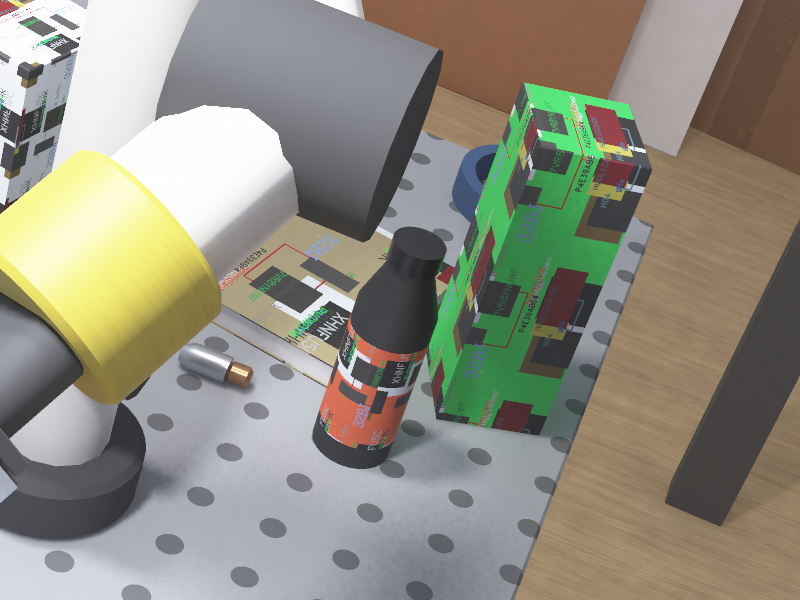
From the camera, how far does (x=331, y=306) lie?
3.712 feet

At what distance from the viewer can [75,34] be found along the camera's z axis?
93.5 cm

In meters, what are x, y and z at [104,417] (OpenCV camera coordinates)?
(-0.149, 0.059, 0.920)

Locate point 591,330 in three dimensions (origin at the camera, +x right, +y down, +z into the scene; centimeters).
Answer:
(12.9, 2.0, 122.2)

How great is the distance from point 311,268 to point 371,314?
0.590ft

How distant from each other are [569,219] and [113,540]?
306 mm

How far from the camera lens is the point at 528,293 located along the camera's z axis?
1.045 m

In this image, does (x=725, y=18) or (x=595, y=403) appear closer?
(x=595, y=403)

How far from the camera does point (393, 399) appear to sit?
1014mm

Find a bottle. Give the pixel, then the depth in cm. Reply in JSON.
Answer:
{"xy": [381, 353], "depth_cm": 99.2}

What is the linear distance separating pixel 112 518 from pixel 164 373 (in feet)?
0.455

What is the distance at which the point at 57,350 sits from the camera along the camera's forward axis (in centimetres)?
58.5

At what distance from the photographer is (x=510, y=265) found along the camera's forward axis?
103.2 centimetres

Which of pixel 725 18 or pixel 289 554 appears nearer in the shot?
pixel 289 554

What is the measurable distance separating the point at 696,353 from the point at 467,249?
1882mm

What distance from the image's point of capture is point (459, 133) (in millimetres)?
3280

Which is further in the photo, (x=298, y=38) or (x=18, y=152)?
(x=18, y=152)

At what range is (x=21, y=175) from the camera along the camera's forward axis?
3.082 ft
